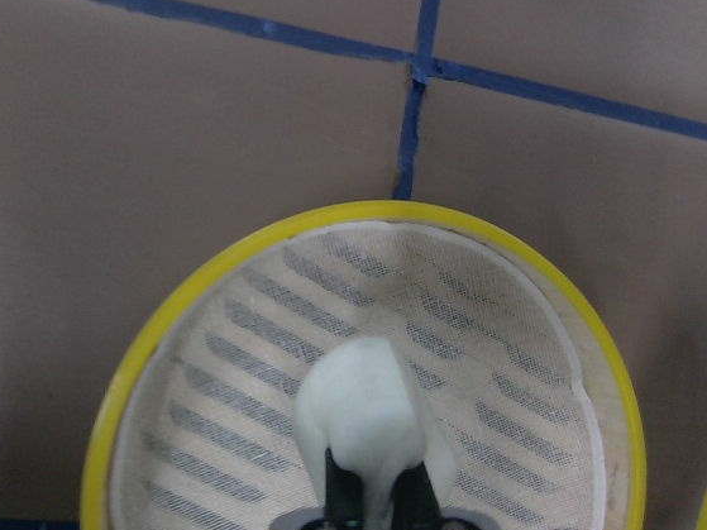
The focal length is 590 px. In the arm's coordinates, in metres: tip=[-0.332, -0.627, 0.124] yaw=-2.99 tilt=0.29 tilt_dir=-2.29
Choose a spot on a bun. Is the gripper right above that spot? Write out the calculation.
Bun: at (363, 406)
Spot straight below the gripper: (370, 486)
Error right in the image ≈ 0.007 m
Error up in the image ≈ 0.018 m
Image right, in the arm's axes = (cos(yaw), sin(yaw)) = (cos(-2.99), sin(-2.99)) = (-0.989, -0.151)
Image up, in the arm's axes = (-sin(yaw), cos(yaw)) = (0.151, -0.989)
Move = error right × image right + error up × image up = 0.007 × (-0.989, -0.151) + 0.018 × (0.151, -0.989) = (-0.004, -0.019) m
Goal = tip + move = (-0.332, -0.627) + (-0.004, -0.019) = (-0.336, -0.646) m
Length of the move = √((-0.004)² + (-0.019)²) = 0.019 m
Lined up (within 0.02 m)? 0.019 < 0.02, so yes
